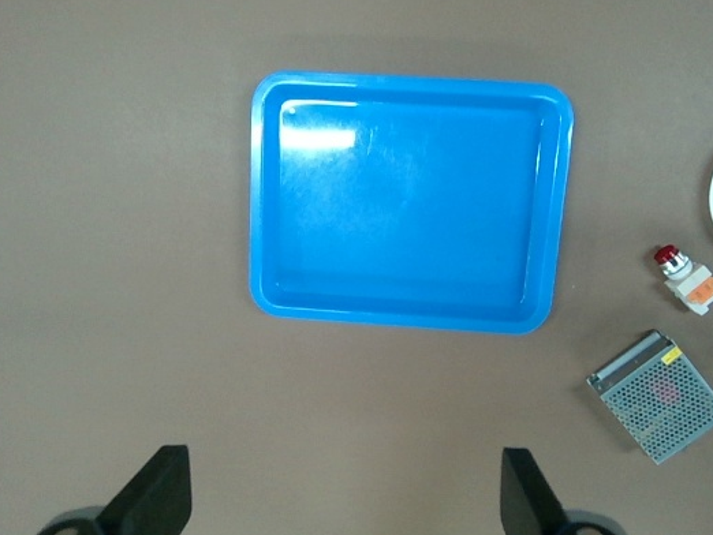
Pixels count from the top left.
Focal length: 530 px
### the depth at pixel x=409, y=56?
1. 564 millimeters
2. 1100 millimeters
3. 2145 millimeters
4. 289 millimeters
1

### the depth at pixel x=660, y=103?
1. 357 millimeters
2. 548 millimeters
2

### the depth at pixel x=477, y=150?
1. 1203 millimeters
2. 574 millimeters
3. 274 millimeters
2

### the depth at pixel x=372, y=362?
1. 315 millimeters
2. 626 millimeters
2

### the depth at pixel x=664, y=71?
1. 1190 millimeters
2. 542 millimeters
2

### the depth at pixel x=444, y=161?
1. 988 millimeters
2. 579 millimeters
2

